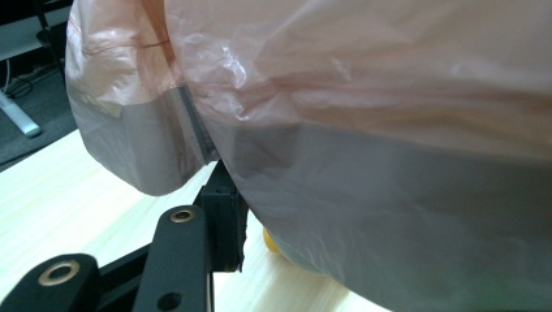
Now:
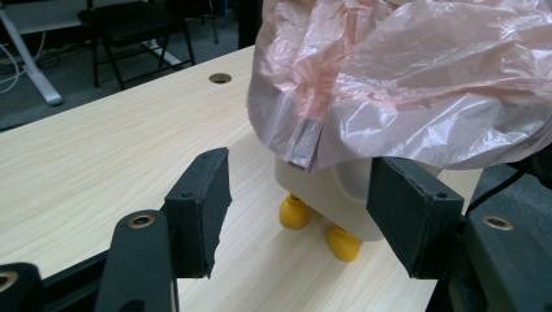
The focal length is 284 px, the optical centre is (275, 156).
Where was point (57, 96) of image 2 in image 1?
[35, 127]
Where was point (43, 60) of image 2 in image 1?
[15, 89]
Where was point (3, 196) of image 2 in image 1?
out of view
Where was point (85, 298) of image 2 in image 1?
on the gripper
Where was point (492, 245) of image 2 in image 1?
on the gripper
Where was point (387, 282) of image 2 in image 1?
out of view
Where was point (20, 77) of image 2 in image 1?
out of view
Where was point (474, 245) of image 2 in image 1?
on the gripper
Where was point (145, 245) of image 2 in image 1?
on the gripper
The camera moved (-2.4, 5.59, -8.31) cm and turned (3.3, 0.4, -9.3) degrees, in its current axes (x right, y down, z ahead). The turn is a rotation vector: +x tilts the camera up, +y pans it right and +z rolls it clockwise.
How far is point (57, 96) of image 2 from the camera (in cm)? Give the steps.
Same point in image 1: (35, 127)
Lens distortion: small
Corrected for the turn = (35, 127) rotated by (-3.3, -0.4, 9.3) degrees = (40, 105)
Parallax in x = 40 − 57 = -17 px
Pixels from centre = 40 − 275 = -235 px
Depth = (focal length × move right − pixels from centre × move ahead) ÷ parallax = (284 × (-2.4) − (-235) × (-8.31)) ÷ (-17) = (-681.6 − 1952.85) ÷ (-17) = -2634.45 ÷ (-17) = 155.0 cm
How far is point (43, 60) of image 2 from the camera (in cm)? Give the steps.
Same point in image 1: (15, 89)
Lens distortion: small
Corrected for the turn = (15, 89) rotated by (-3.3, -0.4, 9.3) degrees = (28, 65)
Parallax in x = 28 − 43 = -15 px
Pixels from centre = 28 − 275 = -247 px
Depth = (focal length × move right − pixels from centre × move ahead) ÷ parallax = (284 × (-2.4) − (-247) × (-8.31)) ÷ (-15) = (-681.6 − 2052.57) ÷ (-15) = -2734.17 ÷ (-15) = 182.3 cm
